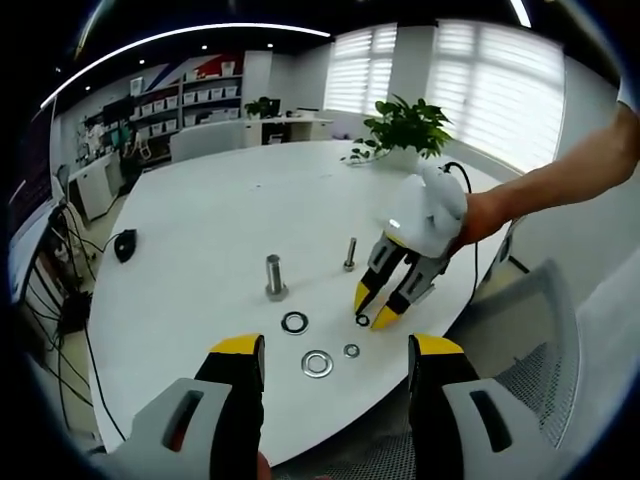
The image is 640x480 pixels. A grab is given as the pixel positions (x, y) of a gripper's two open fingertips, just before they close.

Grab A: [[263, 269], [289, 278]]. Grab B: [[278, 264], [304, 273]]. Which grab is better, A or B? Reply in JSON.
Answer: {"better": "A", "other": "slips"}

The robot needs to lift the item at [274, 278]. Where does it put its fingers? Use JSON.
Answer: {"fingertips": [[264, 275], [285, 276]]}

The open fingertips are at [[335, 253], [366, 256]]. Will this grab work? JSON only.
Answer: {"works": true}

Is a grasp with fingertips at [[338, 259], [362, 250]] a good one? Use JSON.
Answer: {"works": true}

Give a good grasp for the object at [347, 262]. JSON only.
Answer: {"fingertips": [[338, 246], [362, 262]]}

